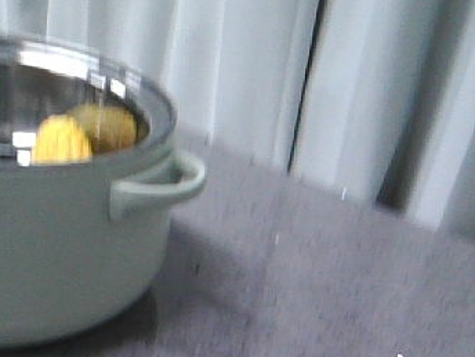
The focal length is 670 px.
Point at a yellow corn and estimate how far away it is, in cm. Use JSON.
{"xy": [62, 143], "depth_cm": 48.5}
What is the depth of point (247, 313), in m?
0.527
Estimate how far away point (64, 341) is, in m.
0.459
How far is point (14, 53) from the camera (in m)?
0.534
